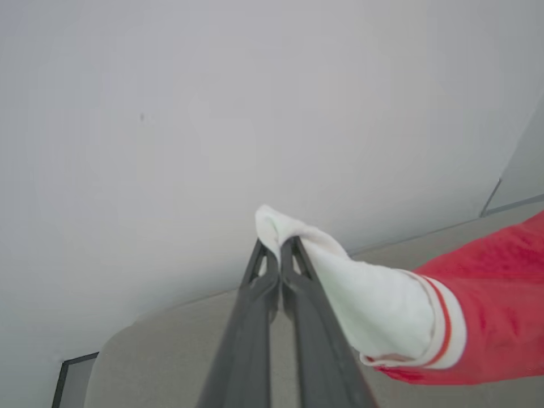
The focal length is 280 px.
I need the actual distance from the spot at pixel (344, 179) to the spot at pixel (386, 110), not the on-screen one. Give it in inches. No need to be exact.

Roughly 6 inches.

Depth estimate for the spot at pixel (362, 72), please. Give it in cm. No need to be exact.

Looks like 41 centimeters.

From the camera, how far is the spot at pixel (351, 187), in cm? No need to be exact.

About 56 centimeters from the camera.

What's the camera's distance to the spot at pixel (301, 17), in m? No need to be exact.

It's about 0.35 meters away.

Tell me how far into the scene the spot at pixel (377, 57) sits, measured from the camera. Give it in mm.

402 millimeters, roughly.

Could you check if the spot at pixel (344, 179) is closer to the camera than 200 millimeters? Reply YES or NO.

NO

